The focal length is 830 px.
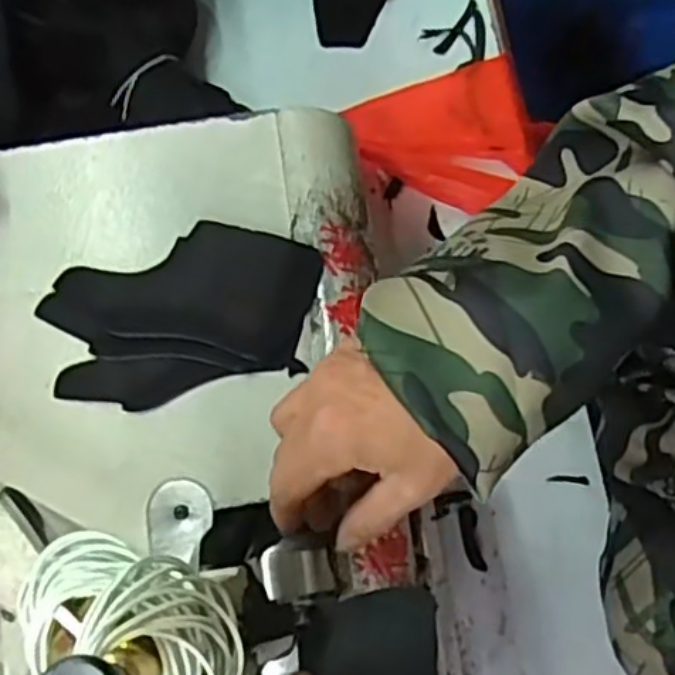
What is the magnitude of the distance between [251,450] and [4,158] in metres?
0.225

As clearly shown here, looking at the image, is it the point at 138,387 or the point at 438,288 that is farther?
the point at 138,387

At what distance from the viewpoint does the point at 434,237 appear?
619mm

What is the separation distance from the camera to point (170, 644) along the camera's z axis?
0.254 metres

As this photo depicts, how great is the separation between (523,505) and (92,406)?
29.1cm

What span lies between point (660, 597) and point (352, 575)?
172mm

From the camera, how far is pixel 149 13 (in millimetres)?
596

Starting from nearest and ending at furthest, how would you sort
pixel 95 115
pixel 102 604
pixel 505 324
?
pixel 102 604 < pixel 505 324 < pixel 95 115

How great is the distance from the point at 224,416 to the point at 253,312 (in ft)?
0.188

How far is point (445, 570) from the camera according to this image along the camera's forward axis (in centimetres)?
56.1

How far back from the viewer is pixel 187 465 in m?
0.446

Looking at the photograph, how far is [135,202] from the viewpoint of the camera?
480mm

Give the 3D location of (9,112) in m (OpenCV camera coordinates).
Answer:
(-0.208, -0.142, 0.532)

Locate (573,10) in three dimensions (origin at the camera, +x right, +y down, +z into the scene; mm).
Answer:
(400, -554, 1389)

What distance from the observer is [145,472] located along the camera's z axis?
0.448 metres

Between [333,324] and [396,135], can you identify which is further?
[396,135]

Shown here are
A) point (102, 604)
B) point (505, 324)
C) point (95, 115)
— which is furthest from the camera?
point (95, 115)

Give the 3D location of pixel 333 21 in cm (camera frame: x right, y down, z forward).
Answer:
(-0.3, -24.5, 64.2)

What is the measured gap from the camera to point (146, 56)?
0.586 metres

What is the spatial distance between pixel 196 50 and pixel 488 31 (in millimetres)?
237

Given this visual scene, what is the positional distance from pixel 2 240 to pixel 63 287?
1.86 inches

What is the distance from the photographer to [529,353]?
346 millimetres

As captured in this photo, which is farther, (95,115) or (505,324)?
(95,115)
